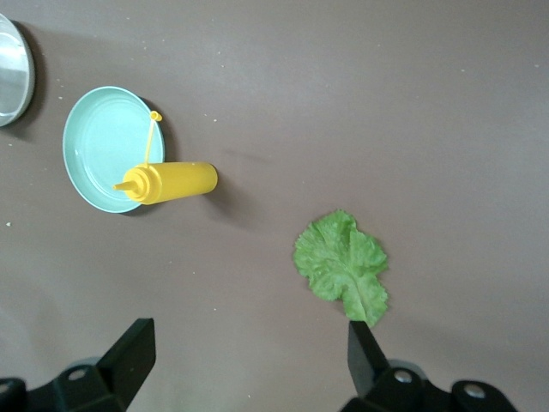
closer to viewer the yellow squeeze bottle at (149, 184) vs the mint-green plate	the yellow squeeze bottle
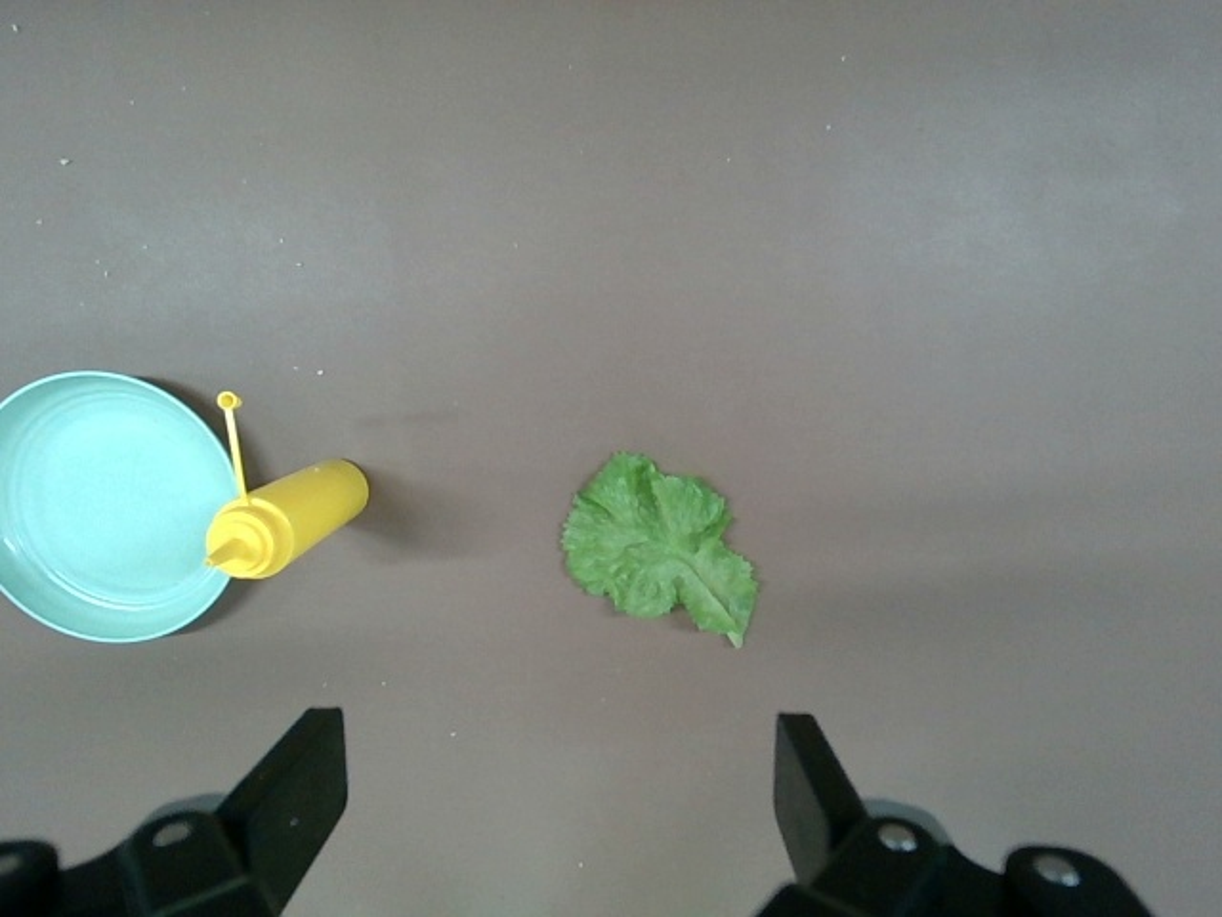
closer to viewer the yellow squeeze bottle vs the mint-green plate	the yellow squeeze bottle
